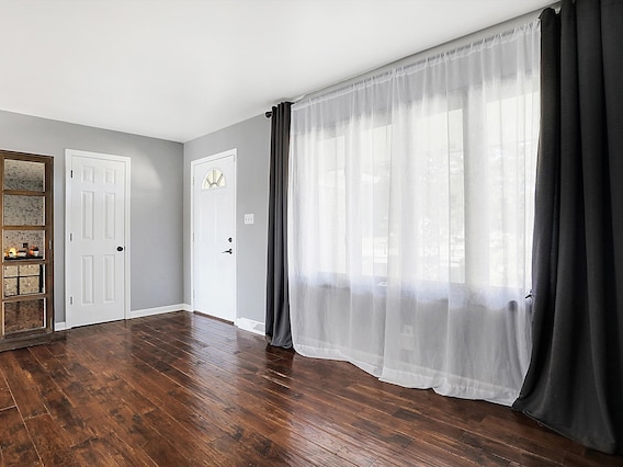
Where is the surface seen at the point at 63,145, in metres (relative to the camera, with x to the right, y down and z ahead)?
(-3.07, -1.09, 4.42)

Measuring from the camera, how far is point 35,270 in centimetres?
395

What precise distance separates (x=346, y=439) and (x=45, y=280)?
376 cm

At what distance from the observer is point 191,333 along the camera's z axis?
4.24 meters

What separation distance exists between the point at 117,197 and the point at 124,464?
3.86 metres

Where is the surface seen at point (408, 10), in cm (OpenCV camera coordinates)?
(62, -142, 235)

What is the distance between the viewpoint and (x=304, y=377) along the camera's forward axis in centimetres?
301

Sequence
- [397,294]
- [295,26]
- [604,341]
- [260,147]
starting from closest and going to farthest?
1. [604,341]
2. [295,26]
3. [397,294]
4. [260,147]

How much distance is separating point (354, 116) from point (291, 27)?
1027 millimetres

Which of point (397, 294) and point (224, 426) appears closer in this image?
point (224, 426)

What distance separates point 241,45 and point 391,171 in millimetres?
1509

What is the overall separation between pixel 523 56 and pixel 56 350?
477cm

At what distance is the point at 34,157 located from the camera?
3931 millimetres

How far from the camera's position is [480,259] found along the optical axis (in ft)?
8.50

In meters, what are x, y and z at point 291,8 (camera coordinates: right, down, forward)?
(-0.13, -1.42, 2.31)

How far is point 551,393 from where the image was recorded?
2.20m

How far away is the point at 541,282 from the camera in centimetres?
229

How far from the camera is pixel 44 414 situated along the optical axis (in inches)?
91.0

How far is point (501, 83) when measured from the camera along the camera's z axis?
8.25ft

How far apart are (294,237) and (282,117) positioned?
1293mm

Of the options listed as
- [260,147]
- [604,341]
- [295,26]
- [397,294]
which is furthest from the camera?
[260,147]

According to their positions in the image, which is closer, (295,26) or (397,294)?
(295,26)

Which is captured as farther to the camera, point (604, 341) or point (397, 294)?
point (397, 294)
